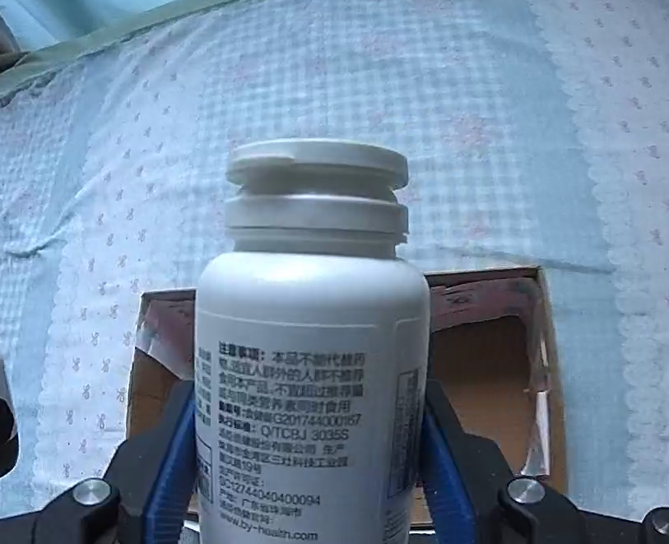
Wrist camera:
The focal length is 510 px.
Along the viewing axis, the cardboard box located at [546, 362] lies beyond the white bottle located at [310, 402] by 22.1 centimeters.
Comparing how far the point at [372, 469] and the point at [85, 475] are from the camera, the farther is the point at [85, 475].
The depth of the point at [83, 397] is 48.0 centimeters.
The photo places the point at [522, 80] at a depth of 47.7 centimeters.
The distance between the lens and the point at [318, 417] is 8.0 centimeters.
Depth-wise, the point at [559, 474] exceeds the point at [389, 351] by 18.9 centimeters.
